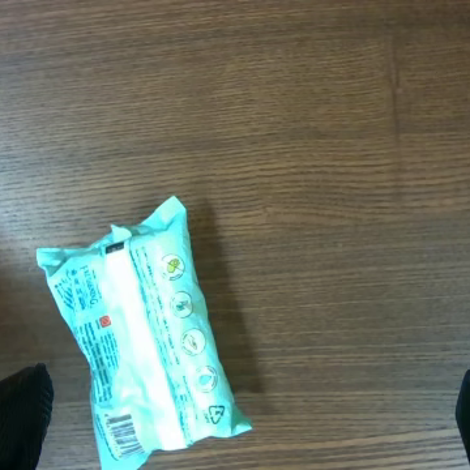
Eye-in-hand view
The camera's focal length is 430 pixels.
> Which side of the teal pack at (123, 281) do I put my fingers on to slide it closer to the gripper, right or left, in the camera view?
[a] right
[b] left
b
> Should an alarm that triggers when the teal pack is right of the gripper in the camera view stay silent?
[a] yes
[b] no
a
